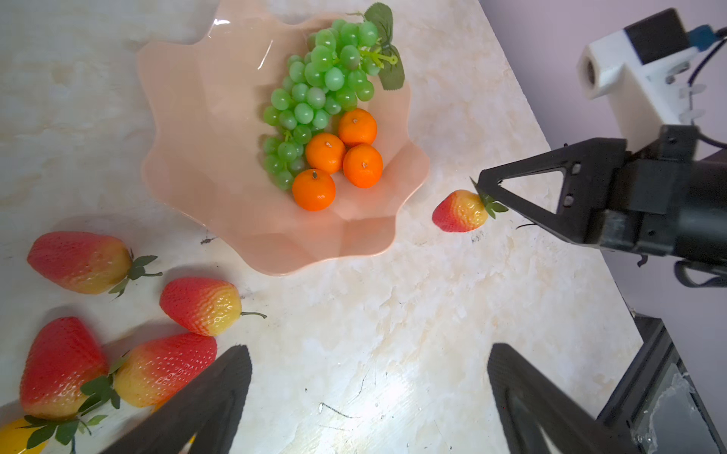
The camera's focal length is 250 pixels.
How far is the fruit bowl @ column 210, row 82 from my fingertips (centimeters)? Tell me briefly.
=> My estimate: 25.7 centimetres.
How far is the small strawberry @ column 84, row 260 from my fingertips (centimeters)? Tell me briefly.
=> My estimate: 21.1 centimetres.
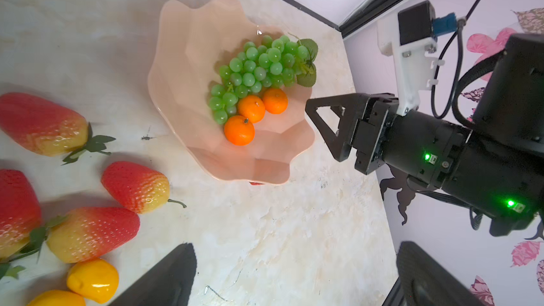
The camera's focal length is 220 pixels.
How far is the small strawberry @ column 138, row 186 from my fingertips (centimeters)? Tell me briefly.
=> My estimate: 18.4 centimetres.
How far is the fruit bowl @ column 204, row 34 from my fingertips (centimeters)? Tell me briefly.
=> My estimate: 30.5 centimetres.
